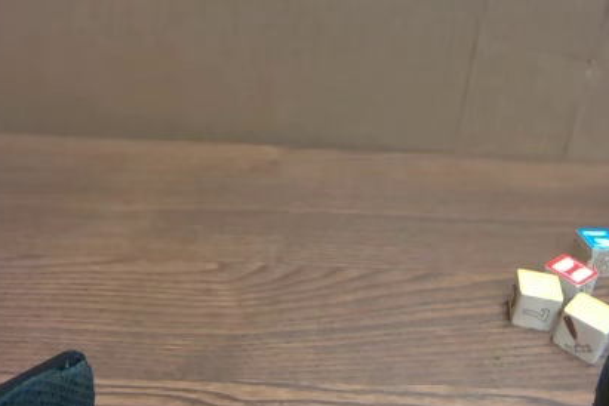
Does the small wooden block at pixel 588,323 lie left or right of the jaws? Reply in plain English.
To line up with the small wooden block at pixel 588,323, the gripper must shift right.
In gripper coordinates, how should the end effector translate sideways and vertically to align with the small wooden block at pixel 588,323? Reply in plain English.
The alignment correction needed for the small wooden block at pixel 588,323 in the gripper's frame is 165 millimetres right and 134 millimetres down.
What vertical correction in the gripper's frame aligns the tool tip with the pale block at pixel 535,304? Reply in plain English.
The gripper's vertical error to the pale block at pixel 535,304, expressed in its own frame, is 138 millimetres down.
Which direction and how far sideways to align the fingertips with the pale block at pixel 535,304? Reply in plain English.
The left/right displacement of the pale block at pixel 535,304 relative to the tool tip is 140 millimetres right.
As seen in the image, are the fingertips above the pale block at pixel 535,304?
No.
